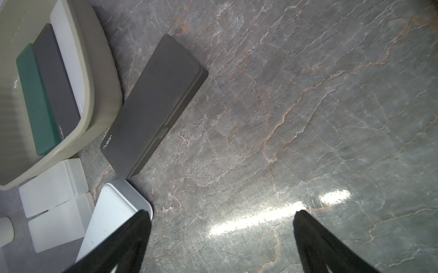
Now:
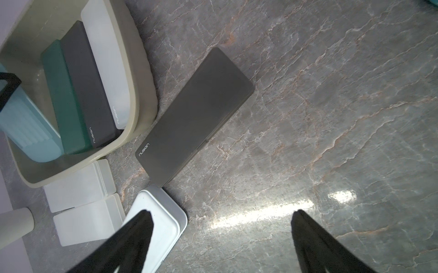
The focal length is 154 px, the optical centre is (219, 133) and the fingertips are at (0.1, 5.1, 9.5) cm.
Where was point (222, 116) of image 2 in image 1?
[175, 100]
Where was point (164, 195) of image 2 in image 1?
[128, 187]
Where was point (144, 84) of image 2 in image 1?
[104, 75]
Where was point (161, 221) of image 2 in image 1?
[123, 212]
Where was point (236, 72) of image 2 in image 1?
[185, 56]
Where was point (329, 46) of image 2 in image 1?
[271, 25]
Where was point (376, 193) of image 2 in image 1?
[327, 166]
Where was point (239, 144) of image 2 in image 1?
[198, 129]
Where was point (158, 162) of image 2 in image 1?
[122, 154]
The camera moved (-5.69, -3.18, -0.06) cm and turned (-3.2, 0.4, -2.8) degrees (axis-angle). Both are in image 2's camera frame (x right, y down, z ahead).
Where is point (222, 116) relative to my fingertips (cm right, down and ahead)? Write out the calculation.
Match in image 1: (175, 100)
Lens distortion: small
With the camera's turn undone = (175, 100) rotated by (3.2, -0.4, 2.8) degrees = (175, 89)
Disparity in x = 175 - 222 = -47 px
Pixels from centre = 175 - 219 = -44 px
Depth = (focal length * move right - pixels from centre * move ahead) / disparity = (154 * (-5.69) - (-44) * (-0.06)) / (-47) = (-876.26 - 2.64) / (-47) = -878.9 / (-47) = 18.7 cm
Right of the camera: about 0.3 cm
Down from the camera: about -1.9 cm
Offset = (right, down, depth) - fingertips = (0.3, -1.9, 18.7) - (0.1, 5.1, 9.5) = (0.2, -7.0, 9.2) cm
Between the fingers? no
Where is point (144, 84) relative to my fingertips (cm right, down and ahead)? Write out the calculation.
Match in image 1: (104, 75)
Lens distortion: small
With the camera's turn undone = (104, 75) rotated by (3.2, -0.4, 2.8) degrees = (103, 59)
Disparity in x = 103 - 144 = -41 px
Pixels from centre = 103 - 219 = -116 px
Depth = (focal length * move right - pixels from centre * move ahead) / disparity = (154 * (-5.69) - (-116) * (-0.06)) / (-41) = (-876.26 - 6.96) / (-41) = -883.22 / (-41) = 21.5 cm
Right of the camera: about -10.5 cm
Down from the camera: about -6.4 cm
Offset = (right, down, depth) - fingertips = (-10.5, -6.4, 21.5) - (0.1, 5.1, 9.5) = (-10.6, -11.5, 12.0) cm
Between the fingers? no
